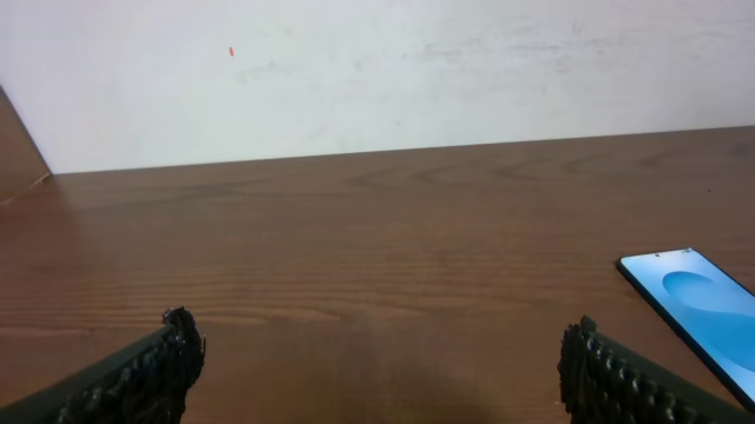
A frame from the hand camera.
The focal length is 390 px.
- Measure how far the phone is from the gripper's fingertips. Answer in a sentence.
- Distance is 0.330 m.
